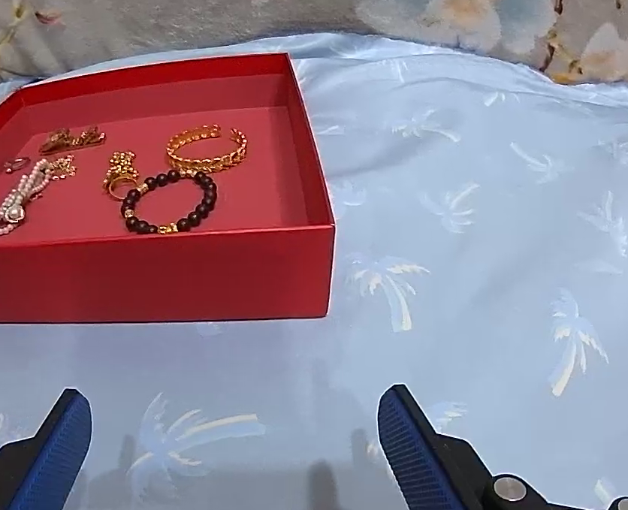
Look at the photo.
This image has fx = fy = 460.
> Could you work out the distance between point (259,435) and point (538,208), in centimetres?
22.0 cm.
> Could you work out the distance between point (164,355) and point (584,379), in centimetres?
18.7 cm.
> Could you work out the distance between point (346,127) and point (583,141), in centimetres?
20.1 cm.
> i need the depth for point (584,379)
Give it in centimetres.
17.9 cm.
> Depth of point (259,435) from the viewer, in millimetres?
158 mm.
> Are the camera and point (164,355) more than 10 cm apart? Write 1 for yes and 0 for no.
1
